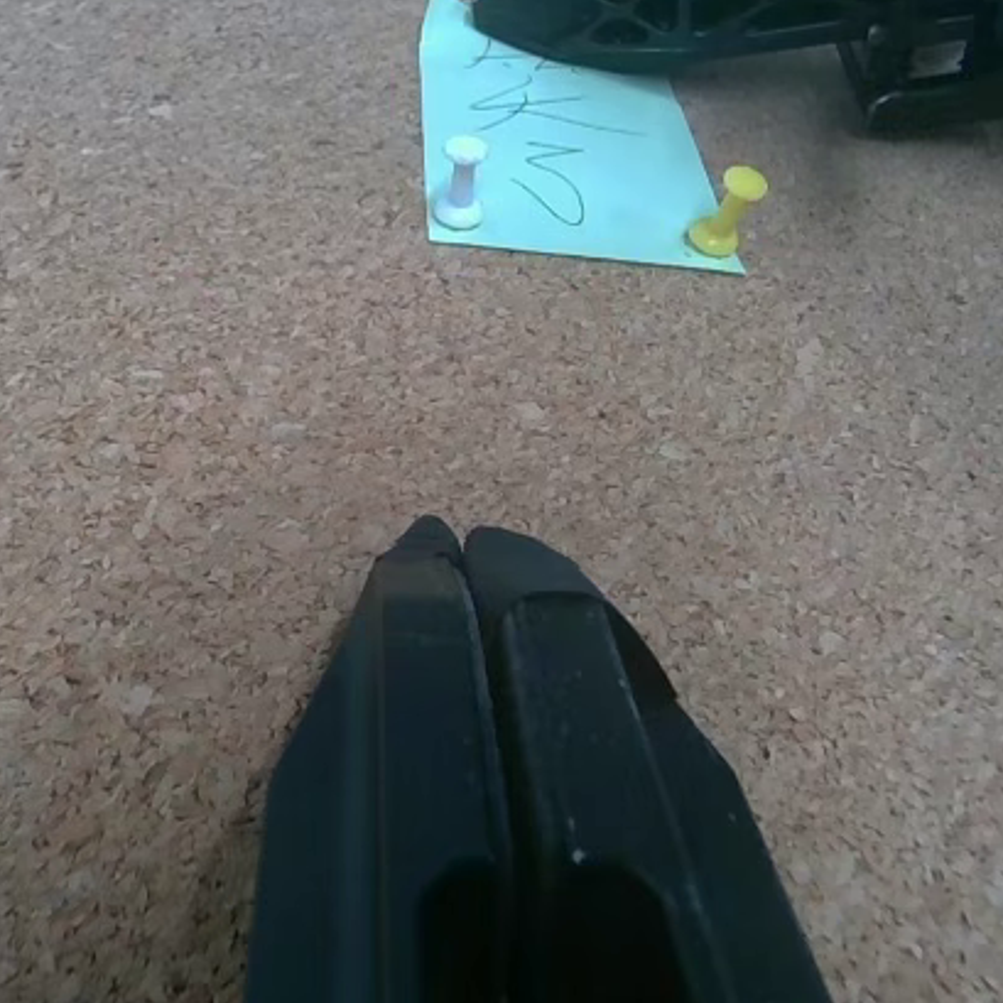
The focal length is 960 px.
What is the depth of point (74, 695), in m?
0.09
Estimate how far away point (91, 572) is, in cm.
10.3
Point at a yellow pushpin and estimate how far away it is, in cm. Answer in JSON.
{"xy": [714, 234], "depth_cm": 15.2}
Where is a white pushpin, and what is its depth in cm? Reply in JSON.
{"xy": [459, 209], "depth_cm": 14.8}
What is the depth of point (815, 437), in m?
0.13
